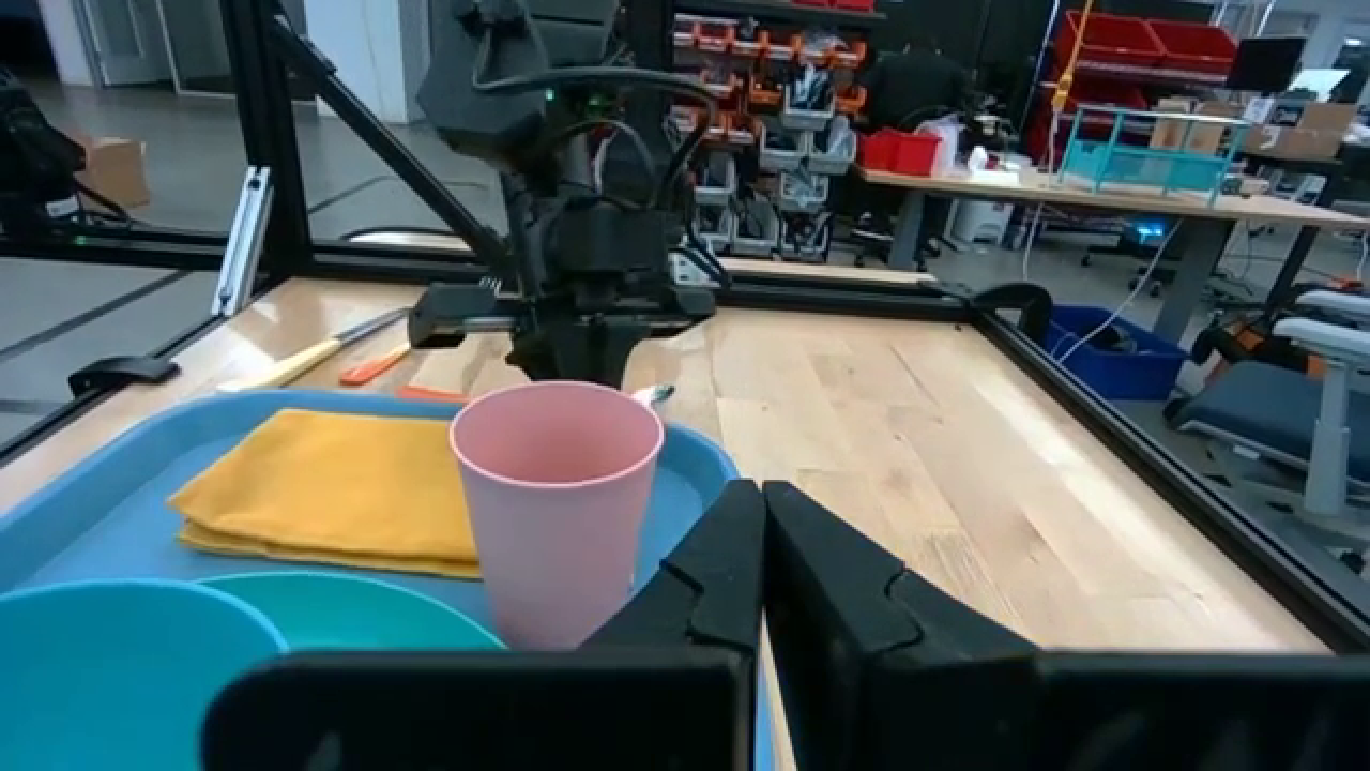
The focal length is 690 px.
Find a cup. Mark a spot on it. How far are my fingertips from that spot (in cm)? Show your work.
Where the fingertips would meet: at (757, 505), depth ≈ 10.9 cm
Cup: at (559, 440), depth ≈ 32.0 cm
Forward = object depth − fingertip depth = 32.0 − 10.9 = 21.1 cm
Right of the fingertips ≈ -7.1 cm
Down from the fingertips ≈ 0.6 cm
Distance = √(forward² + right² + down²) = √(21.1² + (-7.1)² + 0.6²) = 22.3 cm
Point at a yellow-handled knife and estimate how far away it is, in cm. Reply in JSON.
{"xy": [311, 356], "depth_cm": 52.3}
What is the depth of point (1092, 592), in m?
0.385
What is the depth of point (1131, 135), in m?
2.640
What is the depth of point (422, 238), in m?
0.811
